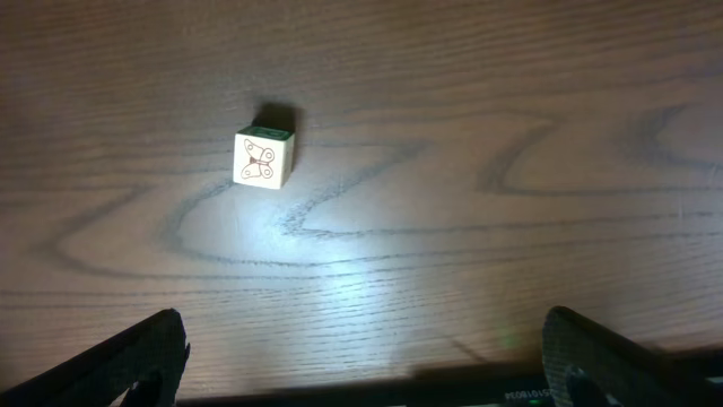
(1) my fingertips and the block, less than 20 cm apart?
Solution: Yes
